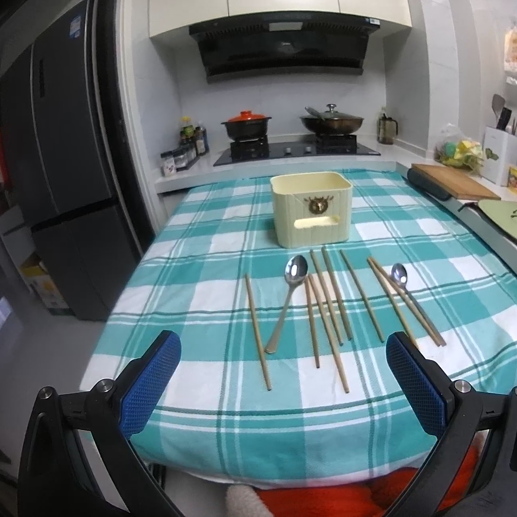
the cloth seen at 216,424 camera distance: 9.1 in.
true distance the box seen at 311,203 to the wooden chopstick seen at 251,306: 8.7 in.
which nearer the wooden chopstick seen at 251,306 or the box seen at 311,203: The wooden chopstick.
viewer distance to the metal spoon seen at 296,270: 17.0 in.
